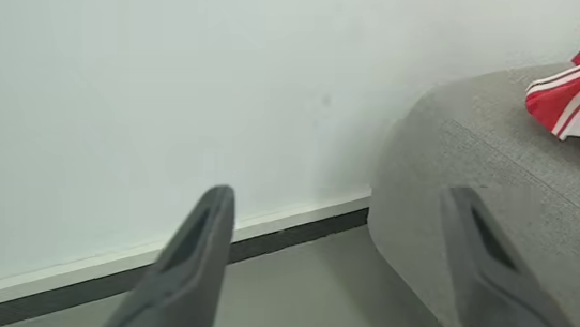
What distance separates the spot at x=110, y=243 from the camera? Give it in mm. 673 millimetres.
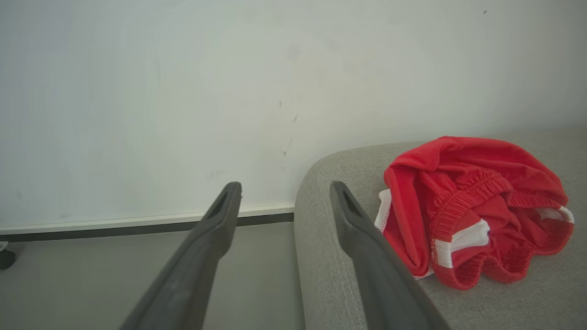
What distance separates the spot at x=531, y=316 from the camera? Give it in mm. 170 millimetres.
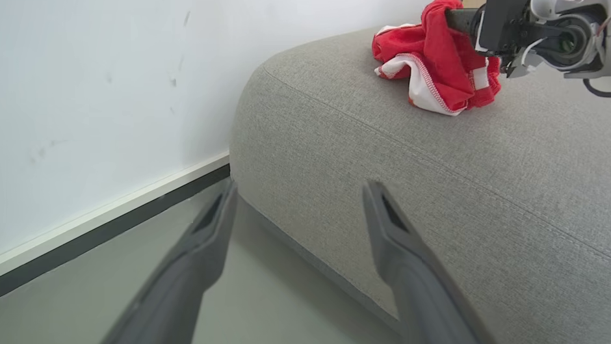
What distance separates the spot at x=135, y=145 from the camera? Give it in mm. 486 millimetres.
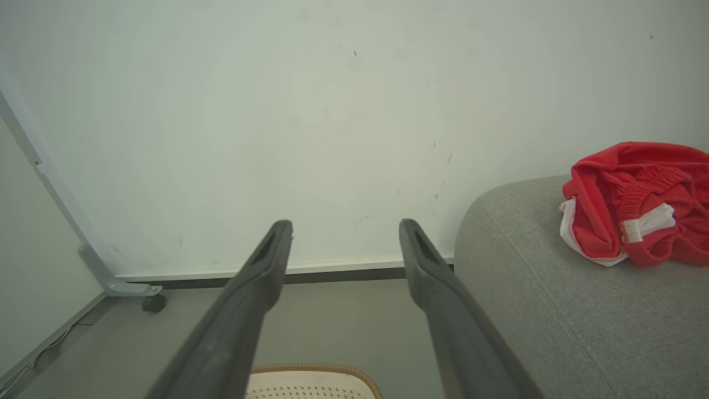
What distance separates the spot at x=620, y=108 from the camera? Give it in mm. 517 millimetres.
